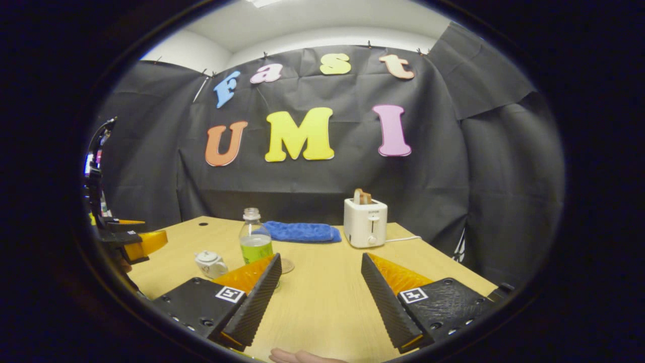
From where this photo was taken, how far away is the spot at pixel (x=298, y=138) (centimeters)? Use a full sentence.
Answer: Seen from the camera, the spot at pixel (x=298, y=138) lies at a depth of 78 centimeters.
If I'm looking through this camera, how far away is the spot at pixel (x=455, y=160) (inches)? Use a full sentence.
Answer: The distance from the camera to the spot at pixel (x=455, y=160) is 24 inches.
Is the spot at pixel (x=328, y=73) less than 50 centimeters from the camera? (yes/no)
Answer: no
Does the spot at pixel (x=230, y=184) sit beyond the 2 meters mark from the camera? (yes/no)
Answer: no
